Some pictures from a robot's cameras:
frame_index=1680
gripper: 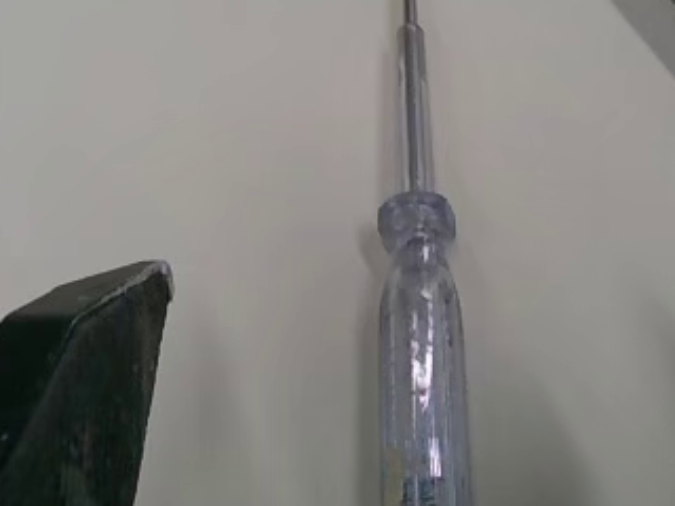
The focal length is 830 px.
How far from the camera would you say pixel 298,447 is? Looks like 12.0 centimetres.
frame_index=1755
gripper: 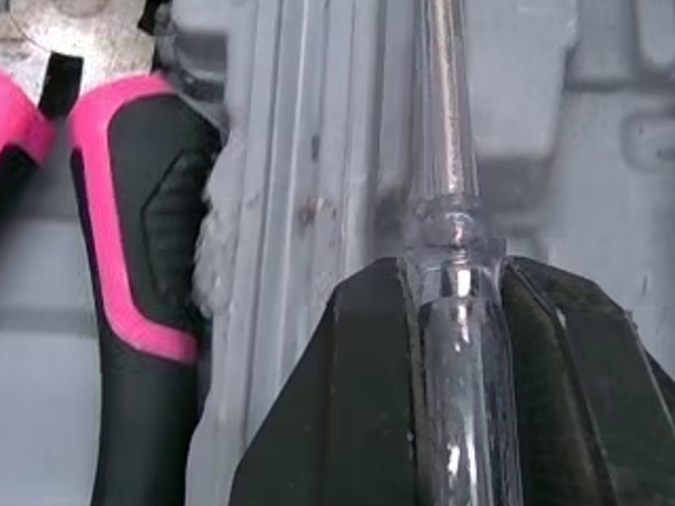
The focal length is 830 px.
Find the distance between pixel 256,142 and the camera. I'd say 12.1 centimetres.
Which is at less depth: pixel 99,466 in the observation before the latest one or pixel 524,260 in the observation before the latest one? I'd say pixel 99,466 in the observation before the latest one.
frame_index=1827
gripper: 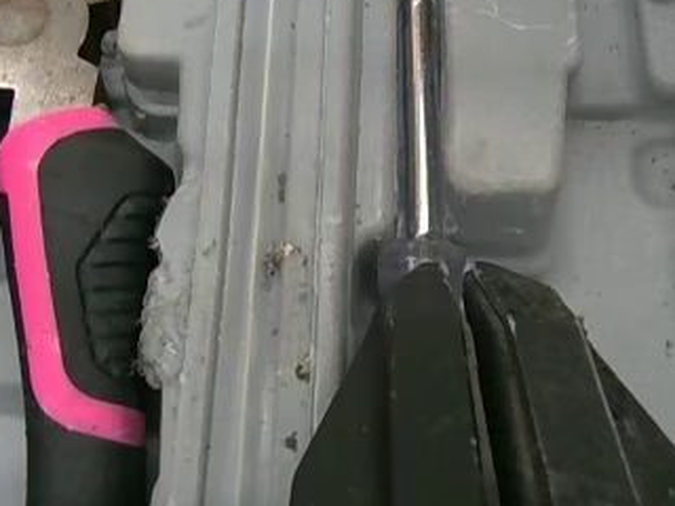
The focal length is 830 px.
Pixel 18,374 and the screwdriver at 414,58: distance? It's about 6.7 centimetres.
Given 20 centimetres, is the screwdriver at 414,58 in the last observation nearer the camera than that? Yes
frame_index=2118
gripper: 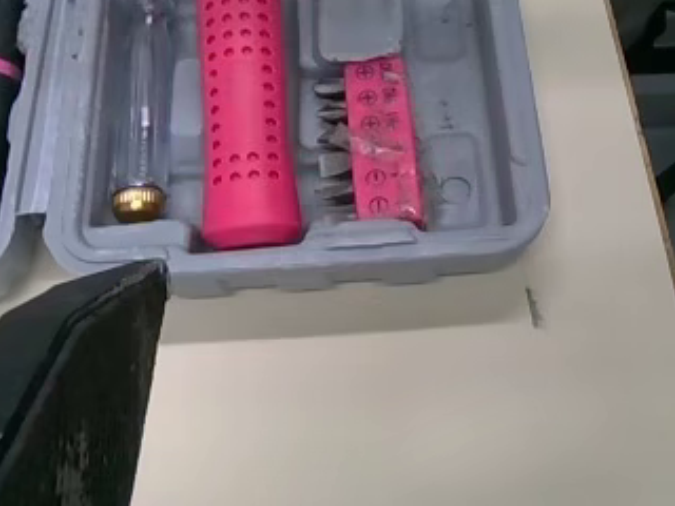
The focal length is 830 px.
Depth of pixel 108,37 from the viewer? Depth: 22.1 centimetres.
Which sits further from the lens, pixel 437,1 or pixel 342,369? That's pixel 437,1.
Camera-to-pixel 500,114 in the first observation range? 14.8 centimetres, roughly.
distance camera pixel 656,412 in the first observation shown 12.6 centimetres or so.
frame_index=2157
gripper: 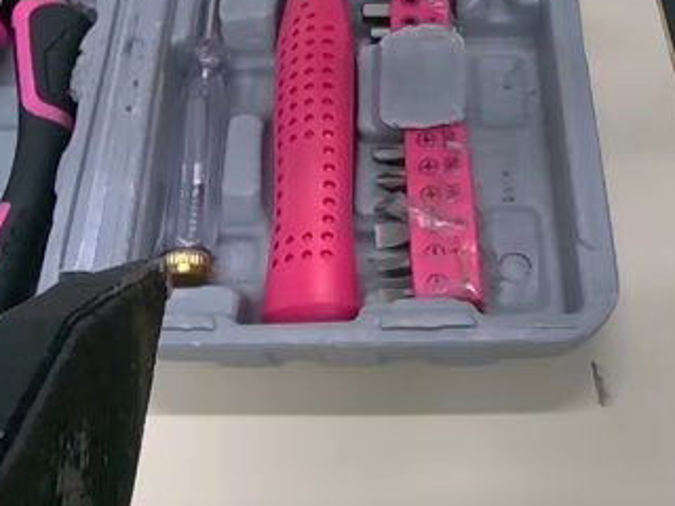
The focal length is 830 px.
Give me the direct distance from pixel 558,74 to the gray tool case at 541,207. Around 3.4 centimetres, point to point.
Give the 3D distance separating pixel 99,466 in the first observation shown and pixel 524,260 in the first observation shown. Straight line: 8.0 centimetres.
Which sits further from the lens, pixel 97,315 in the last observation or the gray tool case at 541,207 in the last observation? The gray tool case at 541,207 in the last observation lies farther out.
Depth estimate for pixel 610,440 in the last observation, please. It's about 18.2 centimetres away.
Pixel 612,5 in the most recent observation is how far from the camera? It's about 23.7 centimetres away.
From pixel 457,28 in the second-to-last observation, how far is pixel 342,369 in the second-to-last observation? Close to 10.2 centimetres.
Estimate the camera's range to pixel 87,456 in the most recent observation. Depth: 7.6 centimetres.
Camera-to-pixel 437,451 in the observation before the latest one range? About 18.8 centimetres from the camera.
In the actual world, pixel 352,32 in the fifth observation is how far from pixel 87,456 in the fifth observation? It comes to 17.6 centimetres.
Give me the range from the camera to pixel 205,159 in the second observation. Looks like 12.4 centimetres.
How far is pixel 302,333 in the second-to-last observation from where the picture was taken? It's roughly 20.2 centimetres from the lens.
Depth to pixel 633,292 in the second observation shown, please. Roughly 12.9 centimetres.
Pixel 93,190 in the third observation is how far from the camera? I'd estimate 10.4 centimetres.
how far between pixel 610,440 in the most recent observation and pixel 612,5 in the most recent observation Roughly 12.8 centimetres.
